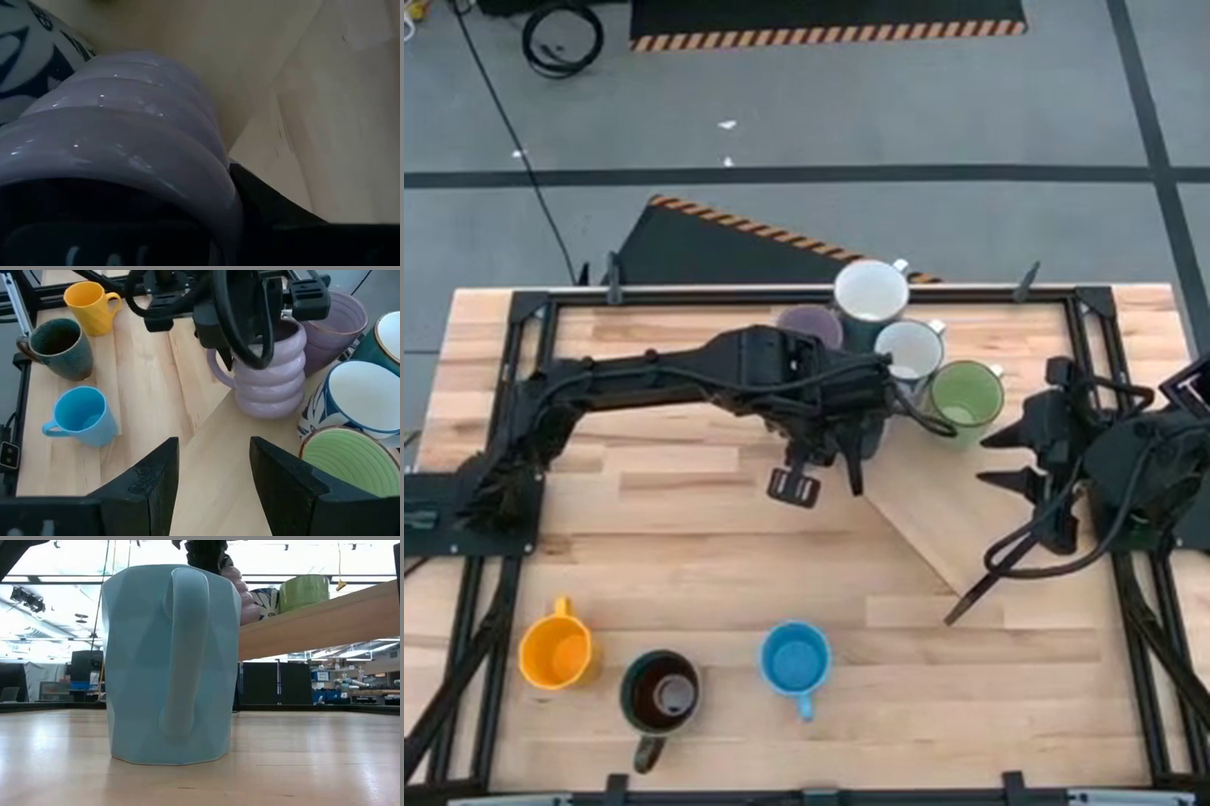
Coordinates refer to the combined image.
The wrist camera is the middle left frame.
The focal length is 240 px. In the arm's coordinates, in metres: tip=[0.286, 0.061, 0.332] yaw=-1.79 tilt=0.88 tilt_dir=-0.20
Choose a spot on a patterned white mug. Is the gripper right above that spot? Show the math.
Patterned white mug: at (370, 396)
Where the gripper would land: (205, 505)
Error right in the image ≈ 0.171 m
Error up in the image ≈ 0.093 m
Image right, in the arm's axes = (cos(yaw), sin(yaw)) = (cos(-1.79), sin(-1.79)) = (-0.217, -0.976)
Image up, in the arm's axes = (-sin(yaw), cos(yaw)) = (0.976, -0.217)
Move = error right * image right + error up * image up = 0.171 * (-0.217, -0.976) + 0.093 * (0.976, -0.217) = (0.054, -0.187) m
Target = tip + move = (0.286, 0.061) + (0.054, -0.187) = (0.340, -0.126) m
Length of the move = sqrt(0.054^2 + (-0.187)^2) = 0.195 m
Lined up (within 0.02 m)? 0.195 >= 0.02, so no
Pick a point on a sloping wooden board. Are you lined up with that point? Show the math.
Sloping wooden board: at (233, 469)
Where the gripper would land: (205, 505)
Error right in the image ≈ 0.038 m
Error up in the image ≈ 0.043 m
Image right, in the arm's axes = (cos(yaw), sin(yaw)) = (cos(-1.79), sin(-1.79)) = (-0.217, -0.976)
Image up, in the arm's axes = (-sin(yaw), cos(yaw)) = (0.976, -0.217)
Move = error right * image right + error up * image up = 0.038 * (-0.217, -0.976) + 0.043 * (0.976, -0.217) = (0.034, -0.046) m
Target = tip + move = (0.286, 0.061) + (0.034, -0.046) = (0.320, 0.015) m
Length of the move = sqrt(0.034^2 + (-0.046)^2) = 0.057 m
Lined up (within 0.02 m)? 0.057 >= 0.02, so no
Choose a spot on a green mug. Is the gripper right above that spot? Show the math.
Green mug: at (348, 464)
Where the gripper would land: (205, 505)
Error right in the image ≈ 0.147 m
Error up in the image ≈ 0.033 m
Image right, in the arm's axes = (cos(yaw), sin(yaw)) = (cos(-1.79), sin(-1.79)) = (-0.217, -0.976)
Image up, in the arm's axes = (-sin(yaw), cos(yaw)) = (0.976, -0.217)
Move = error right * image right + error up * image up = 0.147 * (-0.217, -0.976) + 0.033 * (0.976, -0.217) = (0.000, -0.151) m
Target = tip + move = (0.286, 0.061) + (0.000, -0.151) = (0.286, -0.090) m
Length of the move = sqrt(0.000^2 + (-0.151)^2) = 0.151 m
Lined up (within 0.02 m)? 0.151 >= 0.02, so no
